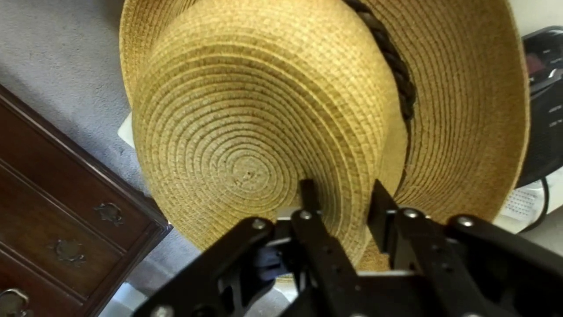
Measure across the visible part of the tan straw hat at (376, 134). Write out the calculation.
Real size ≈ 23.6 cm
Edges: (134, 134), (527, 134)
Apparent size = 527 - 134 = 393 px
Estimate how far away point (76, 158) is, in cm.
97.5
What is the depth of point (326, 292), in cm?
7.8
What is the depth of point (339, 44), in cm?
14.9
